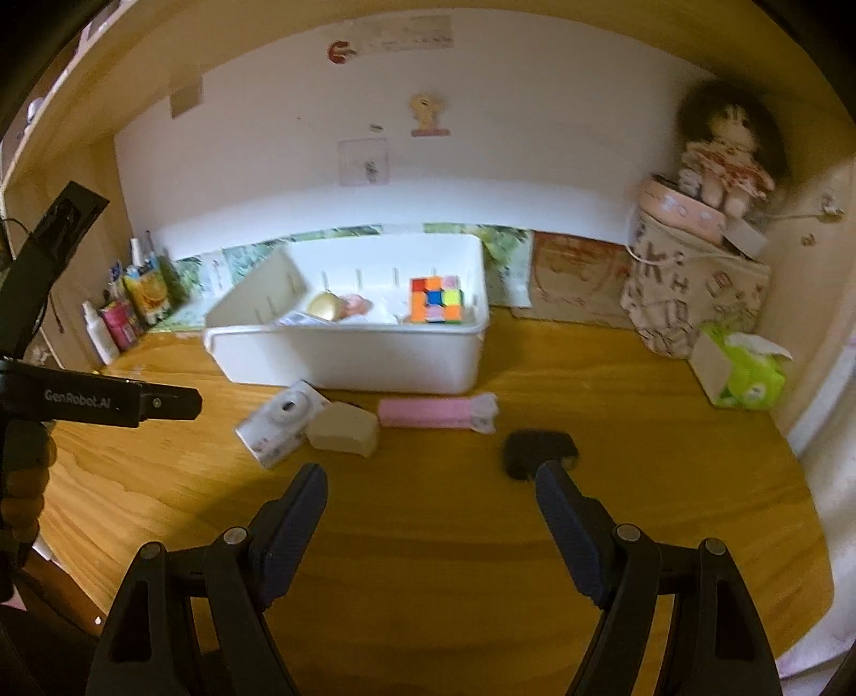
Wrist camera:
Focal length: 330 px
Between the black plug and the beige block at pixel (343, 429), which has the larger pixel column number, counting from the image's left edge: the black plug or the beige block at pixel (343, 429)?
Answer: The black plug.
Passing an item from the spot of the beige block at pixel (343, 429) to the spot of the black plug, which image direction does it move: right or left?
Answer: Right.
